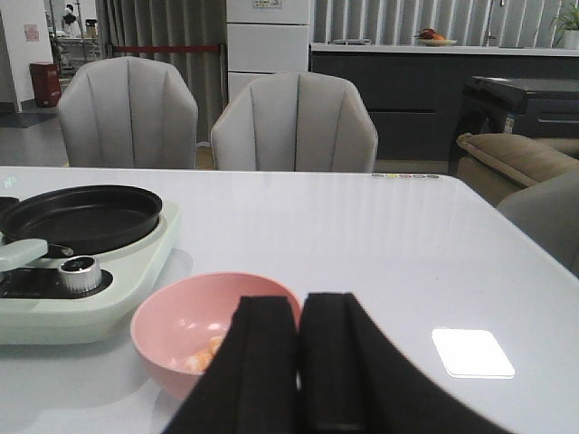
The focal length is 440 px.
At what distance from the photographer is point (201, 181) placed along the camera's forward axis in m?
0.846

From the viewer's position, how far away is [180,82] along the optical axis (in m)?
1.711

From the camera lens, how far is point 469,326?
0.445 m

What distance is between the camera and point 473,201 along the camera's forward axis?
0.779 metres

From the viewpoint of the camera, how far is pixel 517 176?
1329mm

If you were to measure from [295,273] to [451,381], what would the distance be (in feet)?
0.698

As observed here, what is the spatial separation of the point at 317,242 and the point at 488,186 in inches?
41.91

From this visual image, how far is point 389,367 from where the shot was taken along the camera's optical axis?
0.263ft

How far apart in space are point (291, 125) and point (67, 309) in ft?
3.511

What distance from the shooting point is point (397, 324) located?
1.460ft

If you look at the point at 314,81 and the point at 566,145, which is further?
the point at 566,145

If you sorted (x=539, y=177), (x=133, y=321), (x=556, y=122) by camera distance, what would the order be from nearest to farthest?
1. (x=133, y=321)
2. (x=539, y=177)
3. (x=556, y=122)

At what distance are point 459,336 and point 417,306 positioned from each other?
56mm

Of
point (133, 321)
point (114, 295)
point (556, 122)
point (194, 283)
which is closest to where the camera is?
point (133, 321)

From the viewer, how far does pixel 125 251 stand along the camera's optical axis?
1.439 feet

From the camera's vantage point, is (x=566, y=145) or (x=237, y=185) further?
(x=566, y=145)

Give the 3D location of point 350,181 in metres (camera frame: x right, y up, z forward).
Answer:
(0.124, 0.049, 0.866)

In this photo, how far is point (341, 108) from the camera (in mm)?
1292

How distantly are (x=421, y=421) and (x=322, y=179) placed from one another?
816 mm

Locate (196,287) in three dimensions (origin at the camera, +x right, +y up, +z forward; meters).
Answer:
(-0.080, -0.072, 0.397)

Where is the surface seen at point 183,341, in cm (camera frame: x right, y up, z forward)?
(-8.8, -11.4, 37.9)

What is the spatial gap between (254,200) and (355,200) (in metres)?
0.175
